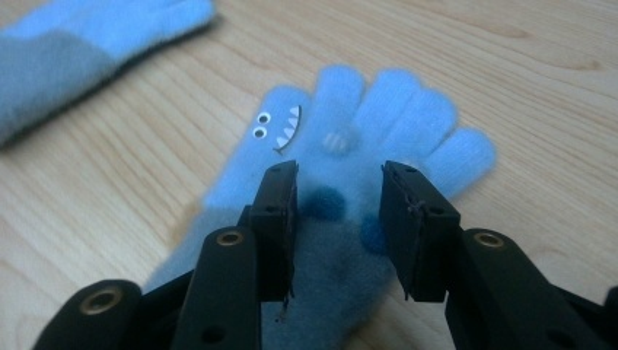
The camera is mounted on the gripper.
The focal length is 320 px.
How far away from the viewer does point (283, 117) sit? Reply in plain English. The depth is 5.2 inches.
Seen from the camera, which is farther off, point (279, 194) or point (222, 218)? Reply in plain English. Point (222, 218) is the more distant one.
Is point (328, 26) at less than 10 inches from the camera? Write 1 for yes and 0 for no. 1
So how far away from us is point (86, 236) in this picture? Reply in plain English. Somewhere near 4.5 inches.
